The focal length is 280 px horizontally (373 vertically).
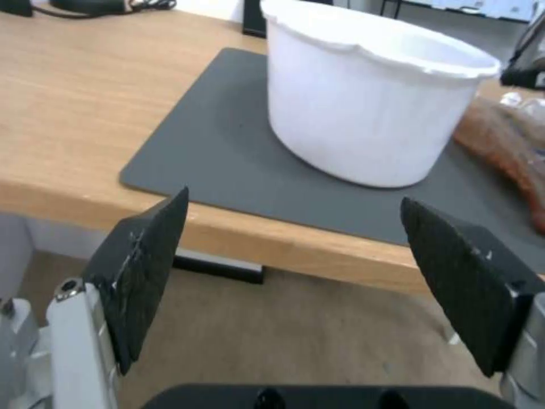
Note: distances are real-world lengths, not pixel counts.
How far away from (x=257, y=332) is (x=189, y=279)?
1.139ft

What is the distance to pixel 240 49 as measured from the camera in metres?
0.57

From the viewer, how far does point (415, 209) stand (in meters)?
0.12

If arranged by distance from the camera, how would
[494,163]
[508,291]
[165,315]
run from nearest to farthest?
1. [508,291]
2. [494,163]
3. [165,315]

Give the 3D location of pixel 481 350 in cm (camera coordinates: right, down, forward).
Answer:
(6.3, 3.3, 8.3)

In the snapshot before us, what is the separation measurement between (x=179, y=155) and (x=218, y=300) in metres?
0.95

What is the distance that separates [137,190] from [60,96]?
0.601ft

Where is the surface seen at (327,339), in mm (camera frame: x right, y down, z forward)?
(220, 395, 1093)

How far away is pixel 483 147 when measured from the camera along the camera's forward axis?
338 mm

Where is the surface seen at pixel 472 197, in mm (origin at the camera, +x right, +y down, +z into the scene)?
(210, -7, 287)

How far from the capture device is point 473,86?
22.2 cm

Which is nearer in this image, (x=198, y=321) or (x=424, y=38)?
(x=424, y=38)

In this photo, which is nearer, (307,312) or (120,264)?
(120,264)

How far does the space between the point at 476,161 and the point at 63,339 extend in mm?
422

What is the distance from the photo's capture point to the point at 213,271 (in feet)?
3.99

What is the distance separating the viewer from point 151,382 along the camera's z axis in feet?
3.02

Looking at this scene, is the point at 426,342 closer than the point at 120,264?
No

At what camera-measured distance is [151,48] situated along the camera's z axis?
1.594 feet

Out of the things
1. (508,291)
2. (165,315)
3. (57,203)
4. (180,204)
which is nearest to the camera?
(508,291)

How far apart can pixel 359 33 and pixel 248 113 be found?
17.6 cm

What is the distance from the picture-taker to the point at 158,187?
234 mm

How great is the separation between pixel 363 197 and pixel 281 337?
2.973 feet

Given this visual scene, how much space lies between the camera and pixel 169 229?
0.11 m
